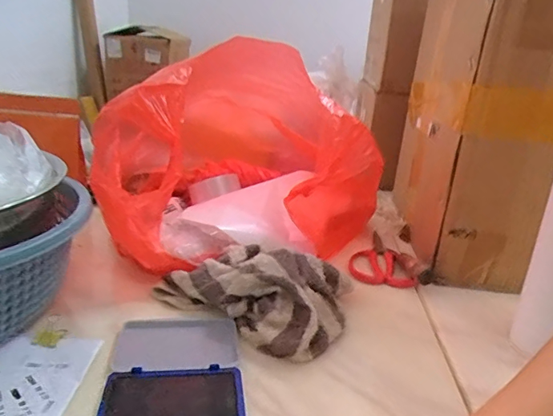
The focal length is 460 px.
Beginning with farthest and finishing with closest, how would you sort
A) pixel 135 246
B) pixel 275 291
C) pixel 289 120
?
pixel 289 120 > pixel 135 246 > pixel 275 291

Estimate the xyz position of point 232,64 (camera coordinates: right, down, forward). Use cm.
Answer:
(-7.1, -23.4, 75.4)

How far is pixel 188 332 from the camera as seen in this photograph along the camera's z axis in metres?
0.494

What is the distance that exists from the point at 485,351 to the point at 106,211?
1.478 ft

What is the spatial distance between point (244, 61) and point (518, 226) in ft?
1.509

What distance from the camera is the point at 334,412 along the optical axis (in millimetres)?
408

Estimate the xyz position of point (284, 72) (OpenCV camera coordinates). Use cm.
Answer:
(1.4, -22.5, 76.8)

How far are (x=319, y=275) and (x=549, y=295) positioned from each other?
0.789ft

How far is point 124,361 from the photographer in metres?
0.435

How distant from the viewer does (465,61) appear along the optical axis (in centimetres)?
57.8

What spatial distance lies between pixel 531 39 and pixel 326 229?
0.367 metres

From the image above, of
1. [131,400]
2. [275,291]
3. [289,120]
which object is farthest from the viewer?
[289,120]

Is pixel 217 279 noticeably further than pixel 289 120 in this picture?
No

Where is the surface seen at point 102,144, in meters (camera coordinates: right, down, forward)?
(-0.231, -0.084, 0.612)

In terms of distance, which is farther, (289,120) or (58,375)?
(289,120)

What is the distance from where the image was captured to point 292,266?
53.0 cm

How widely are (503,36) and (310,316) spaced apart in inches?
14.75

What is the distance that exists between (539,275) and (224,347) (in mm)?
336

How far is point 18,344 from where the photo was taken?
1.488 feet

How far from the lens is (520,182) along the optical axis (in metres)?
0.559

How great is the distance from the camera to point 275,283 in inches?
19.33

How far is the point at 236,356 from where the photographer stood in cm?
45.7
